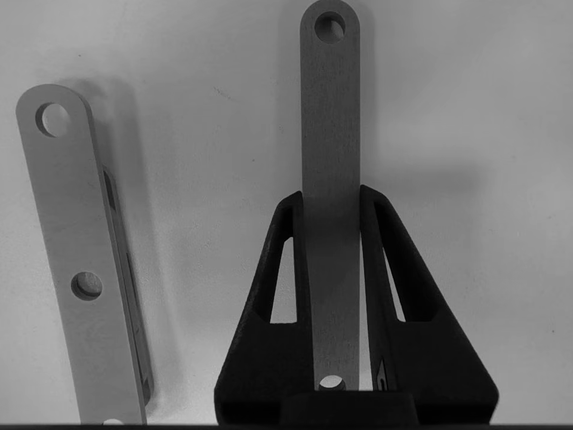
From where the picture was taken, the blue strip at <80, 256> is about 12.2 centimetres away.
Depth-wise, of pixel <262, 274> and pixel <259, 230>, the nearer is pixel <262, 274>.
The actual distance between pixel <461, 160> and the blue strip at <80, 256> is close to 12.6 centimetres.
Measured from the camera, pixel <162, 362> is 13.8 centimetres away.
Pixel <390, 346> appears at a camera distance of 8.0 centimetres.
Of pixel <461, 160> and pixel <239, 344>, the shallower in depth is pixel <239, 344>.
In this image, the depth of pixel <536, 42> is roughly 12.2 centimetres.
